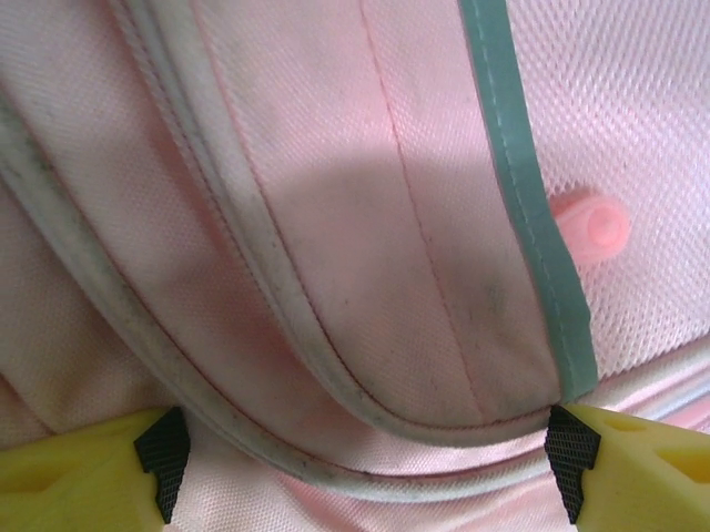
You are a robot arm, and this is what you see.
In the pointing direction, the distance still to close between the jaws and the bag at <378, 229> is 8 millimetres.
To bring the jaws onto the bag at <378, 229> vertically in the wrist view, the gripper should travel 42 millimetres up.
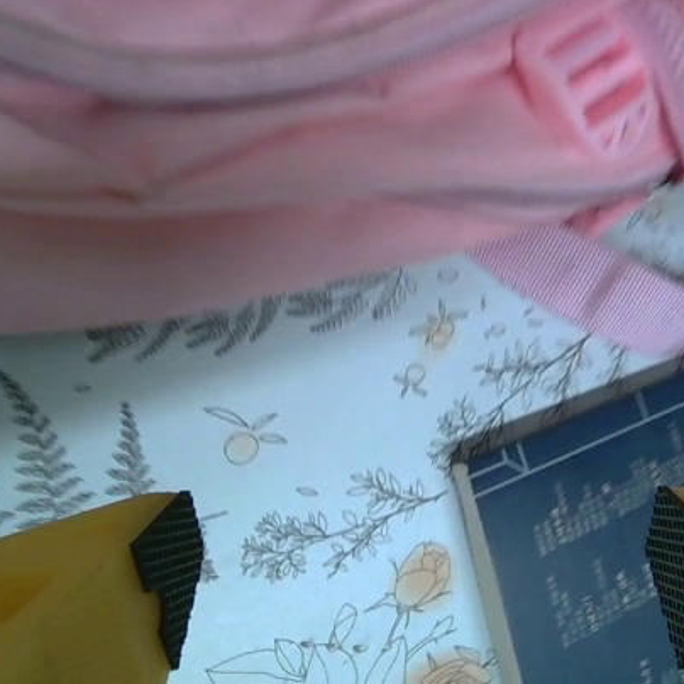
In the pointing direction, the distance still to close between the jaws and the bag at <163, 95> is 58 millimetres.
To bring the jaws onto the bag at <163, 95> vertically in the wrist view, the gripper should travel 49 millimetres up.
